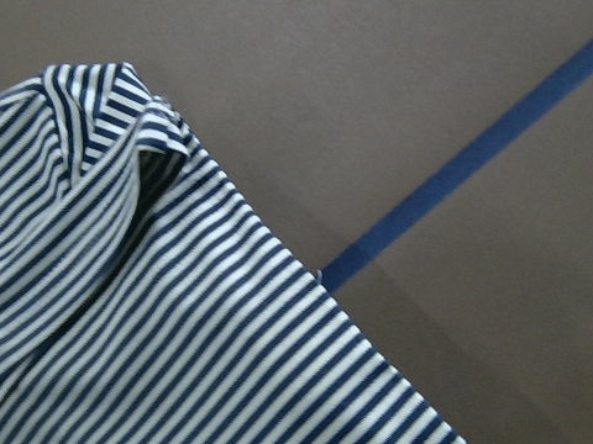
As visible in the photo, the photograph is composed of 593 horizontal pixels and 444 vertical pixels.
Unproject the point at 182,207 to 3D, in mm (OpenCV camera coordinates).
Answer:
(-43, -5, 217)

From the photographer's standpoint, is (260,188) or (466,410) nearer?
(466,410)

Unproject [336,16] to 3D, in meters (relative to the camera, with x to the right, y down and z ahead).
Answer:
(0.016, -0.083, 0.231)

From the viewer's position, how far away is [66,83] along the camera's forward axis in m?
0.24

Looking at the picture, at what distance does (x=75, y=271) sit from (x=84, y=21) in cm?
11.2

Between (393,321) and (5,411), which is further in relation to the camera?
(5,411)

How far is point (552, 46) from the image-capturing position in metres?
0.21

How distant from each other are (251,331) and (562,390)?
111mm

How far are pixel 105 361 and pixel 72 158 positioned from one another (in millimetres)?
83

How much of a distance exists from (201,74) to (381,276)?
0.11m

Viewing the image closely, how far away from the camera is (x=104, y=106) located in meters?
0.23

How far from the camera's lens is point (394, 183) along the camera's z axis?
0.715 feet

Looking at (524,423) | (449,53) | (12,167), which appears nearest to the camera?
(524,423)

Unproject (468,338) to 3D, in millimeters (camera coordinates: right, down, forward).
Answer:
(63, 42, 205)

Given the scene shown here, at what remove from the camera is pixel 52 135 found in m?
0.24

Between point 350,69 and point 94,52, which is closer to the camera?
point 350,69

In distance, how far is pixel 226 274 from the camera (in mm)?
206

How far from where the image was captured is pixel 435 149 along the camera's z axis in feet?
0.71

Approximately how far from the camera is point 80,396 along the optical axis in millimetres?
225

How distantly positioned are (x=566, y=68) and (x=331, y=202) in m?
0.10

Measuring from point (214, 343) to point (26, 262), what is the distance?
0.09 metres

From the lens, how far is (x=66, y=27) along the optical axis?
25.9 cm

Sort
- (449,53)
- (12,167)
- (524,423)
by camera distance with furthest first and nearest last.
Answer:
1. (12,167)
2. (449,53)
3. (524,423)
